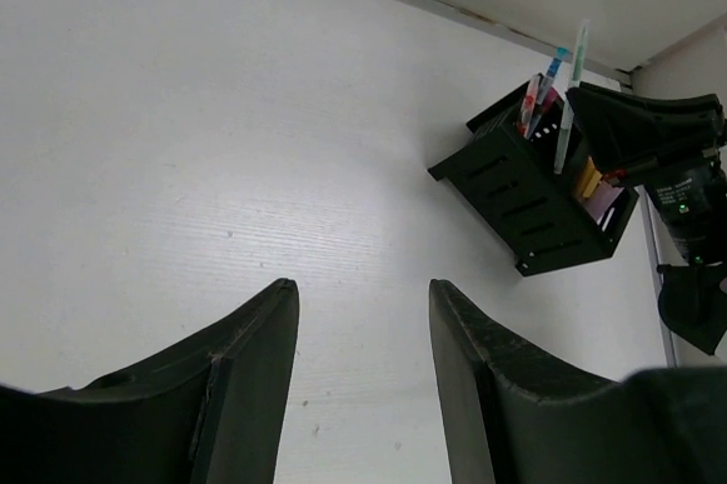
Relative to the jaws, the side-to-side position of the pen holder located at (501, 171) is 5 in right.
For the fingertips to be even with the pen holder, the arm must advance 12 in.
